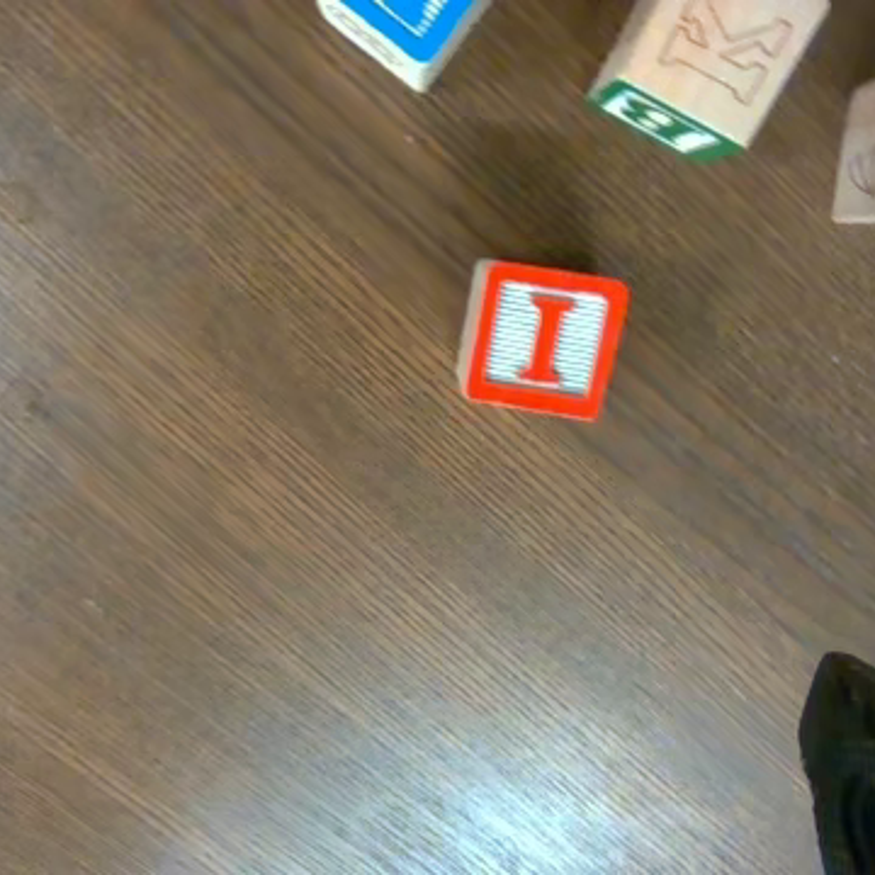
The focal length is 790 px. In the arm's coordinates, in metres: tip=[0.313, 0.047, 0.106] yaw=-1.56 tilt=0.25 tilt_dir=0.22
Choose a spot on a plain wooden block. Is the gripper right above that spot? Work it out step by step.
Plain wooden block: at (701, 61)
Spot straight below the gripper: (385, 475)
Offset right in the picture ≈ 0.062 m
Offset up in the picture ≈ 0.093 m
Picture right, in the arm's axes = (cos(yaw), sin(yaw)) = (cos(-1.56), sin(-1.56)) = (0.011, -1.000)
Picture up, in the arm's axes = (-sin(yaw), cos(yaw)) = (1.000, 0.011)
Move = offset right × picture right + offset up × picture up = 0.062 × (0.011, -1.000) + 0.093 × (1.000, 0.011) = (0.094, -0.061) m
Target = tip + move = (0.313, 0.047) + (0.094, -0.061) = (0.407, -0.014) m
Length of the move = √(0.094² + (-0.061)²) = 0.112 m
Lined up (within 0.02 m)? 0.112 ≥ 0.02, so no
